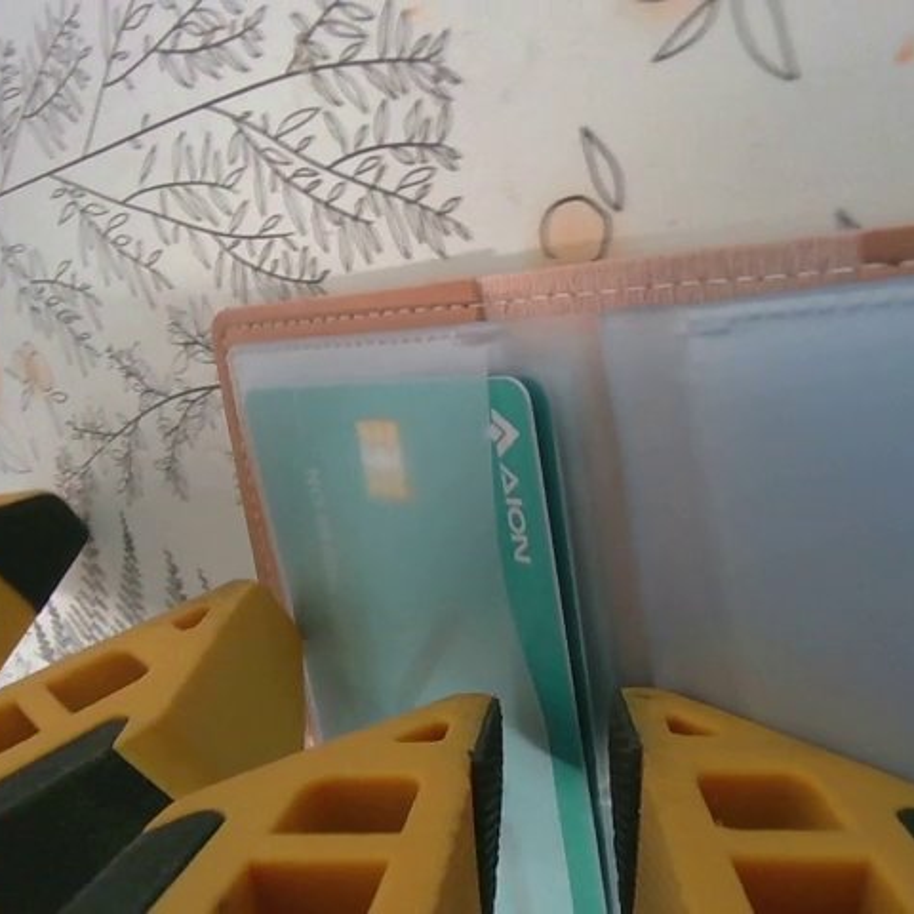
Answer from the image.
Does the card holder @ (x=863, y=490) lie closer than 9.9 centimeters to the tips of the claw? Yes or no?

yes

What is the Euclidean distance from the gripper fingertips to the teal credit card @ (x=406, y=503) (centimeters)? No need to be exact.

approx. 4 centimeters

